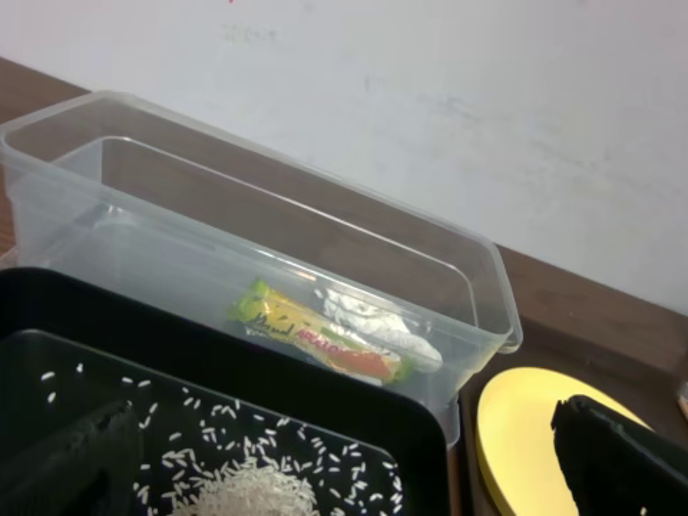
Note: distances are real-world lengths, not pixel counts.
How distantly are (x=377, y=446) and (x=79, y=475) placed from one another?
0.773 ft

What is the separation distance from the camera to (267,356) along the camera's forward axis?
26.9cm

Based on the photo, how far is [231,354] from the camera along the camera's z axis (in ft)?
0.89

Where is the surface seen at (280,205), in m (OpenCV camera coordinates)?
(-0.050, -0.041, 0.369)

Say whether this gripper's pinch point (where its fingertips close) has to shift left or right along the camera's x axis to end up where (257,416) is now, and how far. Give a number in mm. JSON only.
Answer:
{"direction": "left", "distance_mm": 51}

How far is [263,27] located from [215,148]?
0.24 meters

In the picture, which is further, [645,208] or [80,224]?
[645,208]

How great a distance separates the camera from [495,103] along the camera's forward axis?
21.21 inches

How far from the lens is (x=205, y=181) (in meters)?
0.37

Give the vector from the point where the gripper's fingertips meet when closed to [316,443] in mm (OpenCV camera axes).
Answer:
(-16, 77, 182)

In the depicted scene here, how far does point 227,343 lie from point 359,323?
0.251 ft

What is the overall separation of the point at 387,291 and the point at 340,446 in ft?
0.48

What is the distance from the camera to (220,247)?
247 millimetres

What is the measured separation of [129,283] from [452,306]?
0.767ft

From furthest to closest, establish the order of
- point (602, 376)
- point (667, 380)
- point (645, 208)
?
point (645, 208), point (667, 380), point (602, 376)

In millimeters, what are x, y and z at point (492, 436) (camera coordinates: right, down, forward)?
(103, 124, 322)

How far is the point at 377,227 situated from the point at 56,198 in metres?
0.22

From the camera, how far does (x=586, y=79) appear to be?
51.7 centimetres

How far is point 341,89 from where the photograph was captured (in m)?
0.55

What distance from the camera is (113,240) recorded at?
26.1 centimetres

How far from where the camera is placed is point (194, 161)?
1.180ft

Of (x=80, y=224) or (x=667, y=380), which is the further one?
(x=667, y=380)

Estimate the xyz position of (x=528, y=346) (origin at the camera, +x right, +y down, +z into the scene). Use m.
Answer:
(0.176, 0.084, 0.445)

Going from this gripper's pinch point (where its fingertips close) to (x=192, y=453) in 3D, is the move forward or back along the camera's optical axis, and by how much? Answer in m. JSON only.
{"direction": "forward", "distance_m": 0.150}

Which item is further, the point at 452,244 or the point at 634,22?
the point at 634,22

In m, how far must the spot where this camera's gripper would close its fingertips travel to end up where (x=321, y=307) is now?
0.17

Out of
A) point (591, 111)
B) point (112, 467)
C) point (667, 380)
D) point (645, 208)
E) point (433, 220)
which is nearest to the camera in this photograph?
point (112, 467)
